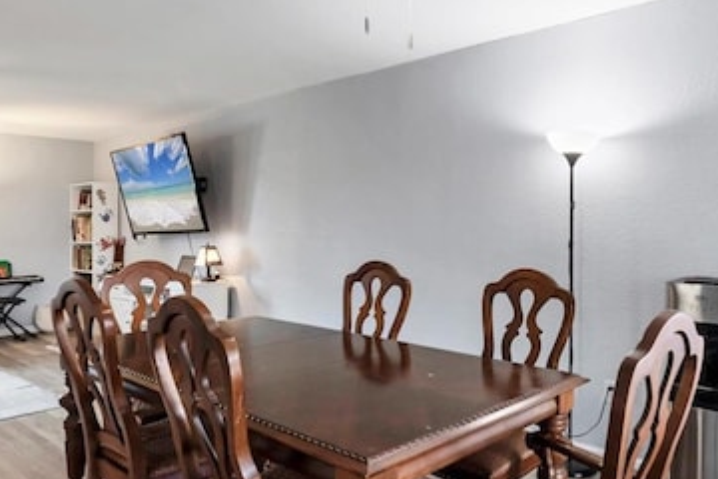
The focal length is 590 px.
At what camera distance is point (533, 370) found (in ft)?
6.54

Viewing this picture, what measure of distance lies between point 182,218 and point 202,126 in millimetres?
926

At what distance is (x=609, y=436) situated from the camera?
1.13 m

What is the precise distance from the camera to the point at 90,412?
2.20 m

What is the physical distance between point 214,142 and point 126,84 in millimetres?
1155

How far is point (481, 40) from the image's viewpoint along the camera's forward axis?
3.45 metres

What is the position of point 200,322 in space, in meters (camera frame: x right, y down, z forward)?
(-0.35, 0.19, 1.38)

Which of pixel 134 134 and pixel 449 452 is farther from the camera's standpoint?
pixel 134 134

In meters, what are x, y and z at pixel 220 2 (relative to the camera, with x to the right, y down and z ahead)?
(-0.68, -1.19, 2.99)

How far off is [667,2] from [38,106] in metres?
5.33

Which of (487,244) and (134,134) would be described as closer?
(487,244)

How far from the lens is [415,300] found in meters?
3.91

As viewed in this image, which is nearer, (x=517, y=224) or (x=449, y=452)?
(x=449, y=452)

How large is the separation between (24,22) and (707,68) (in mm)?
3553

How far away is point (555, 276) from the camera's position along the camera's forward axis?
3.16 metres

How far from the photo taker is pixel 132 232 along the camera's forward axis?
6870 millimetres

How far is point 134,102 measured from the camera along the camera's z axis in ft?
17.8

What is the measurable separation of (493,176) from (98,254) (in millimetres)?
5326

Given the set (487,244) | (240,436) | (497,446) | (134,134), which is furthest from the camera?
(134,134)

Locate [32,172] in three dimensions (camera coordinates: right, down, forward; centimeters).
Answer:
(-387, -81, 742)

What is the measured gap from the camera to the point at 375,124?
13.8 ft

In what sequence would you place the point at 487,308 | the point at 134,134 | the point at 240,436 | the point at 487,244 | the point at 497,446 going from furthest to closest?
1. the point at 134,134
2. the point at 487,244
3. the point at 487,308
4. the point at 497,446
5. the point at 240,436

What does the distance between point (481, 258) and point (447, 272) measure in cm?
28
